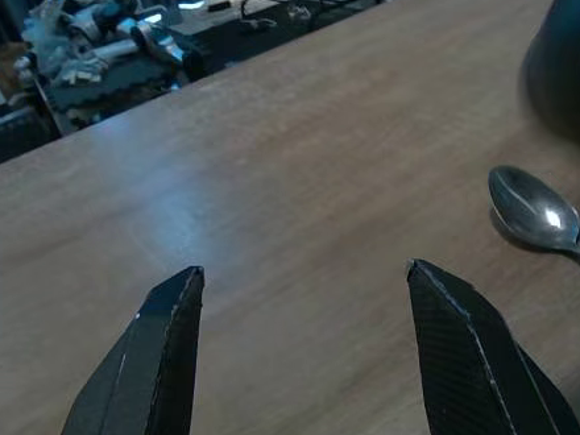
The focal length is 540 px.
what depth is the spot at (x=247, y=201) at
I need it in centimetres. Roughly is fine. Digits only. 39
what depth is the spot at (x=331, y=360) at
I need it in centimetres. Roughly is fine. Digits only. 26
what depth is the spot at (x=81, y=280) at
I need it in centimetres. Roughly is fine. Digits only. 35
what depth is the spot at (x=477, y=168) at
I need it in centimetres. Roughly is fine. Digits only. 36
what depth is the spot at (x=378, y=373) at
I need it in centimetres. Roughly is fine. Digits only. 24
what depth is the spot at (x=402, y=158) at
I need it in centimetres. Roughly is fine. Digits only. 39
